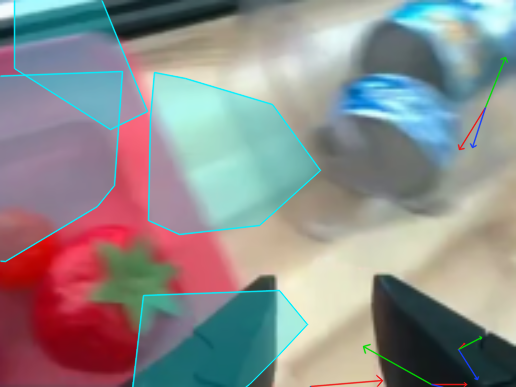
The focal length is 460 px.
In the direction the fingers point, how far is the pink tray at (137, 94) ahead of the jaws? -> 130 mm
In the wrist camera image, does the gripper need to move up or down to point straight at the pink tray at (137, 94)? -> Up
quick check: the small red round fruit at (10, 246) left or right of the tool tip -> Left
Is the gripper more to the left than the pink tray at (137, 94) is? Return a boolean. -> False
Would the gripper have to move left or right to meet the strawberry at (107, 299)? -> Left
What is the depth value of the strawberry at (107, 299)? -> 189 mm
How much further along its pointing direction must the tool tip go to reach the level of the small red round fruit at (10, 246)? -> 81 mm
